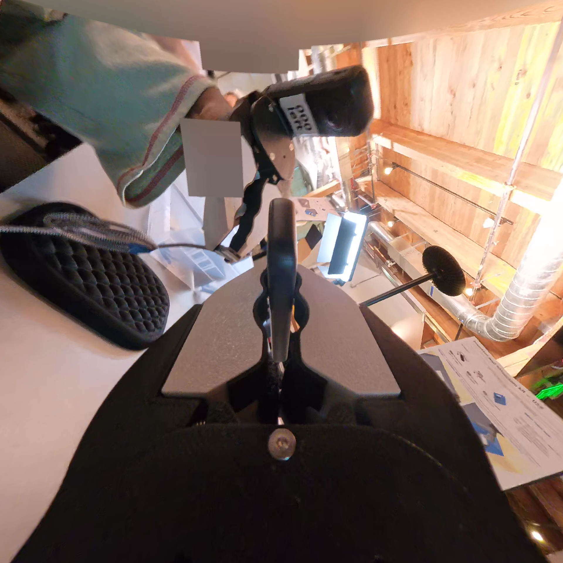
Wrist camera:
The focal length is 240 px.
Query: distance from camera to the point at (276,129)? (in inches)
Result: approximately 8.5 in
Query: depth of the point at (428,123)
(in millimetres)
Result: approximately 3293 mm
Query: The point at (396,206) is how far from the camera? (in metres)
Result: approximately 4.484 m
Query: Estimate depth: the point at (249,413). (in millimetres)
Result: approximately 205 mm
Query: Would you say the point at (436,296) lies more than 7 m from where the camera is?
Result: no
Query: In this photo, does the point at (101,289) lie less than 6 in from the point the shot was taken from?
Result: no
